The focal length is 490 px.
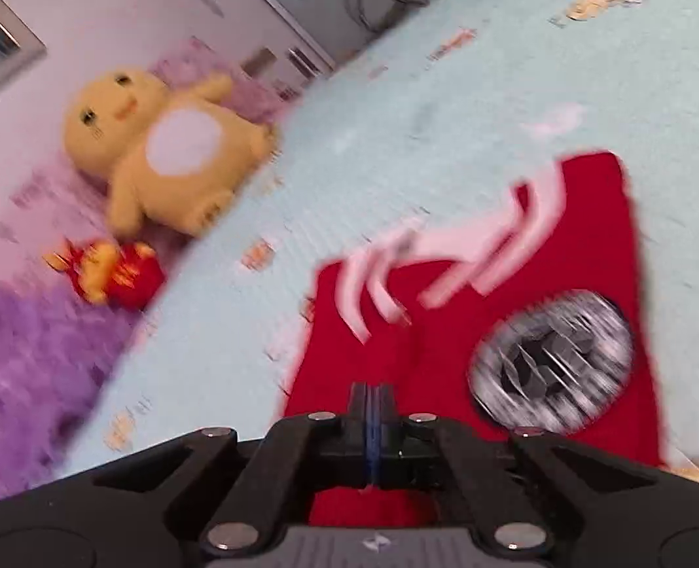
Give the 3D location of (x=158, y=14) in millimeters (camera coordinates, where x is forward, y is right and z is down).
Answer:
(1806, -864, -1181)

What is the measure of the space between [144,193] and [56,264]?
1.061 feet

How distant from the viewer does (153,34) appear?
1.768 metres

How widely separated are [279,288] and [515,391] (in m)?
0.438

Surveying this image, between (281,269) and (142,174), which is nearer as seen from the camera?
(281,269)

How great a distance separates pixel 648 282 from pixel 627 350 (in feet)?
0.235

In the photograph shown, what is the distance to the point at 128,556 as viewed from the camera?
1.96 inches

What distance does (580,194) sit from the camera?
0.233 meters

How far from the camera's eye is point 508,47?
22.13 inches

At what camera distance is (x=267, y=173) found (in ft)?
3.852

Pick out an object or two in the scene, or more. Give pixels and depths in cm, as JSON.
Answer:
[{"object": "yellow plush toy", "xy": [161, 152], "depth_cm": 122.9}, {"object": "cardigan", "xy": [542, 256], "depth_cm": 22.2}, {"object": "small red toy", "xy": [116, 269], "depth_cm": 114.0}]

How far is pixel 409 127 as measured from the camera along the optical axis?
2.026 ft

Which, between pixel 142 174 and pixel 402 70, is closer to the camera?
pixel 402 70

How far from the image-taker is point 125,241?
124.9 centimetres

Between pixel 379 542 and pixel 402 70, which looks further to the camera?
pixel 402 70

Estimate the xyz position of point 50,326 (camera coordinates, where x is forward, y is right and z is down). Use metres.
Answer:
(1.041, -0.740, 0.105)

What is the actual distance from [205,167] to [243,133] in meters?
0.167

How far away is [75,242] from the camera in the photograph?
4.067ft
